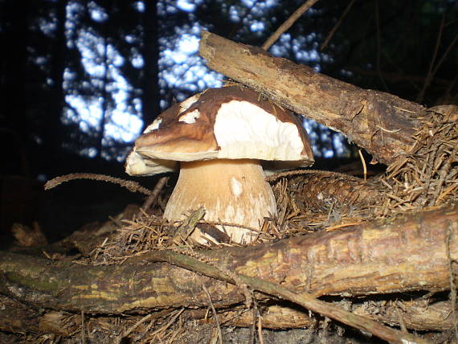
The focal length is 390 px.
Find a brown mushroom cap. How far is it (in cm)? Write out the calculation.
Pixel: (221, 133)
Edges: (136, 141), (301, 126)
Span in the image = sqrt((301 - 136)^2 + (141 - 126)^2) = 166 px
True span: about 9.8 cm
Depth = focal length * true span / span in the image = 390 * 9.8 / 166 = 23.0 cm
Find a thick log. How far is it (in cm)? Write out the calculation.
Pixel: (320, 97)
Edges: (201, 44), (411, 139)
Span in the image = sqrt((411 - 201)^2 + (139 - 44)^2) = 230 px
True span: about 13.9 cm
Depth = focal length * true span / span in the image = 390 * 13.9 / 230 = 23.6 cm
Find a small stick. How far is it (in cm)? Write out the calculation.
Pixel: (96, 177)
Edges: (48, 180), (150, 191)
Span in the image = sqrt((150 - 48)^2 + (191 - 180)^2) = 103 px
True span: about 7.2 cm
Depth = focal length * true span / span in the image = 390 * 7.2 / 103 = 27.3 cm
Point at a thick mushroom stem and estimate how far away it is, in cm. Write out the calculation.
Pixel: (223, 196)
Edges: (174, 189), (275, 203)
Span in the image = sqrt((275 - 174)^2 + (203 - 189)^2) = 102 px
True span: about 6.7 cm
Depth = focal length * true span / span in the image = 390 * 6.7 / 102 = 25.6 cm
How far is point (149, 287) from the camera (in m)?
0.21
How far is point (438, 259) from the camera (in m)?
0.17
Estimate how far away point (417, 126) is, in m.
0.22
